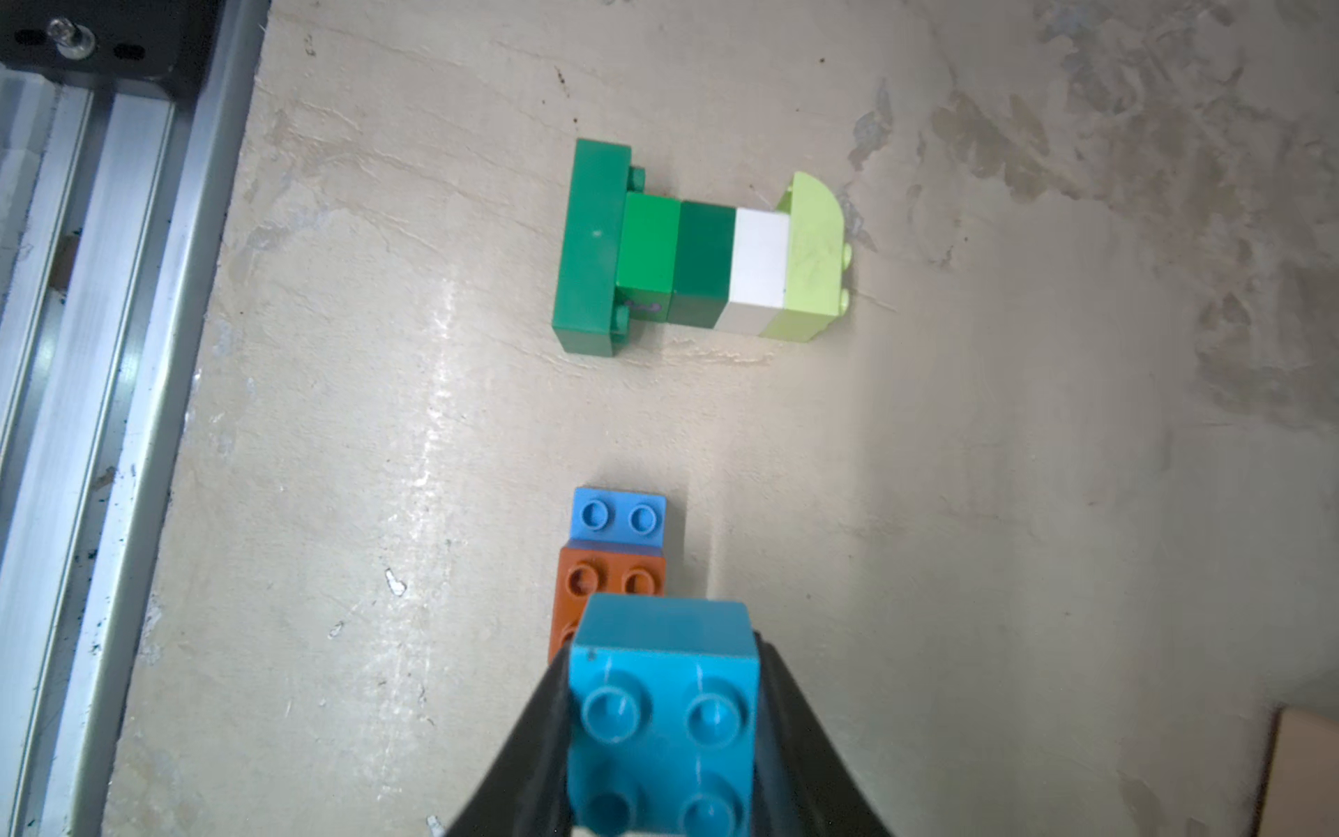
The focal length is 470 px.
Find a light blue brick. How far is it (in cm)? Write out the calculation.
Position in the image: (662, 669)
Opposite edges: (576, 712), (755, 723)
Apparent size = sqrt((755 - 576)^2 + (723 - 712)^2) = 179 px
Real size ≈ 2.9 cm
Distance = focal length * real size / apparent size = 470 * 2.9 / 179 = 7.6 cm
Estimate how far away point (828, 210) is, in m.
0.166
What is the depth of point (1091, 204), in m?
0.210
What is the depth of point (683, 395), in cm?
18.5
